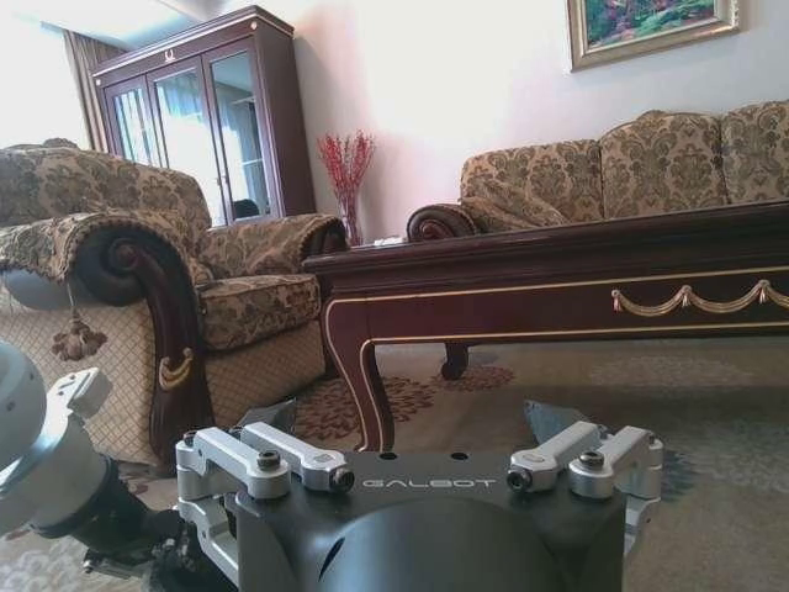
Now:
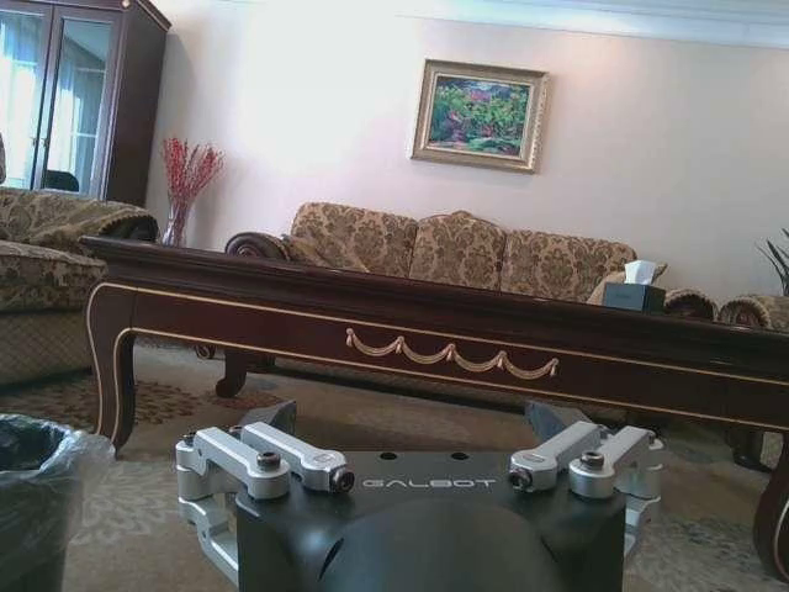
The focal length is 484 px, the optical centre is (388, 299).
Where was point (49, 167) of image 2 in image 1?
[234, 199]
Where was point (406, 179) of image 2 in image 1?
[572, 97]
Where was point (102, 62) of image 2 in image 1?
[246, 89]
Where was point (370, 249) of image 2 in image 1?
[552, 188]
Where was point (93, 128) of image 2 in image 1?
[256, 153]
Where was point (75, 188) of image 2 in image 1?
[257, 211]
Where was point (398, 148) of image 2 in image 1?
[554, 66]
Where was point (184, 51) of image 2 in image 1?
[311, 49]
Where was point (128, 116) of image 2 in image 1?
[283, 130]
